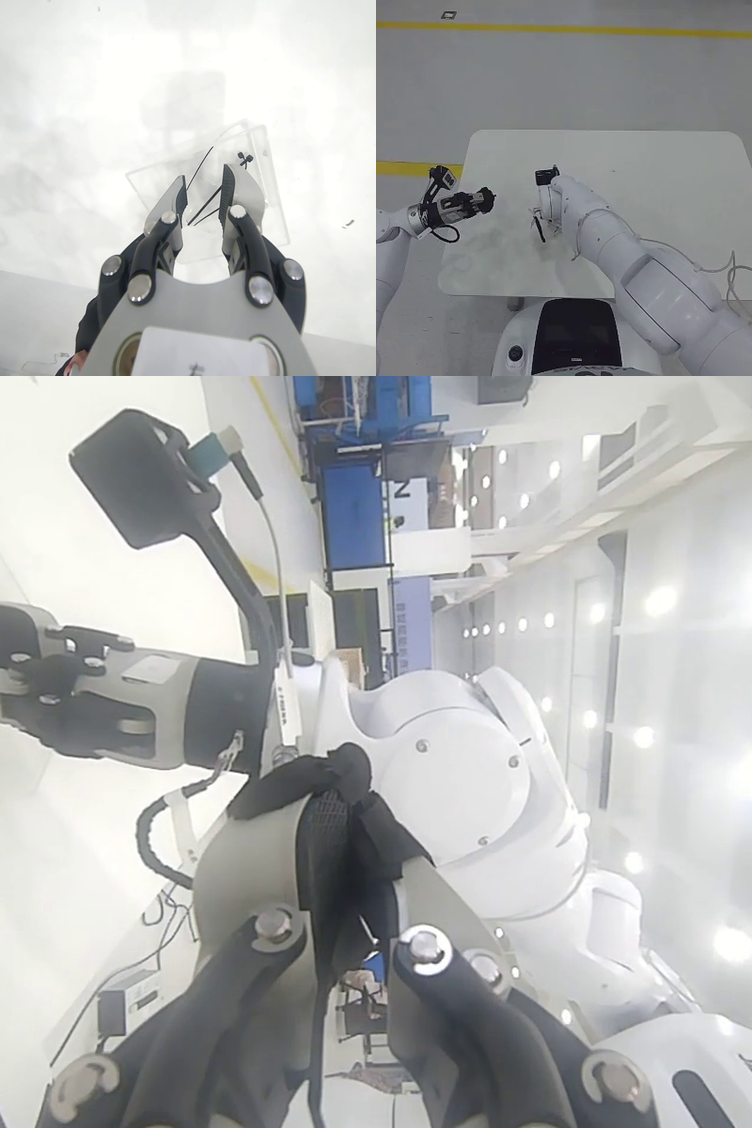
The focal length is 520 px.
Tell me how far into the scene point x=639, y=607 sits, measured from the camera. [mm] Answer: 5781 millimetres
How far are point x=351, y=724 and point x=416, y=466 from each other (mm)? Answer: 6558 millimetres
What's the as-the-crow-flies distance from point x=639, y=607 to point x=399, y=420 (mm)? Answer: 3040 millimetres
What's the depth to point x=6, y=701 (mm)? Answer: 242 millimetres
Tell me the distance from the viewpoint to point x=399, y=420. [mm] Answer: 5526 millimetres
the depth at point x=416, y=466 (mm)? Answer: 6088 millimetres
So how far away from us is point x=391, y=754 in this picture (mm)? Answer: 250 millimetres
